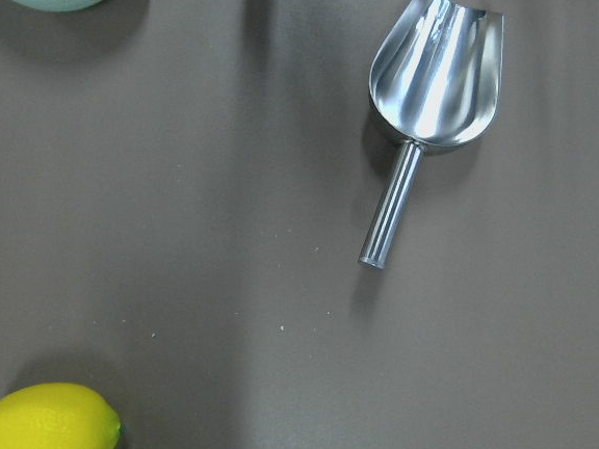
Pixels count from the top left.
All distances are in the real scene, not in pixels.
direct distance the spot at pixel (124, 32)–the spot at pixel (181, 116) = 85 mm.
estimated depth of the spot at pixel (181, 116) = 381 mm.
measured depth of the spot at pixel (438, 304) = 370 mm.
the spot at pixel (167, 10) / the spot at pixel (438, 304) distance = 319 mm.
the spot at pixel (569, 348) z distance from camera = 369 mm.
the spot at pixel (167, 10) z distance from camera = 391 mm.
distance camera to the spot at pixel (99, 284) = 367 mm.
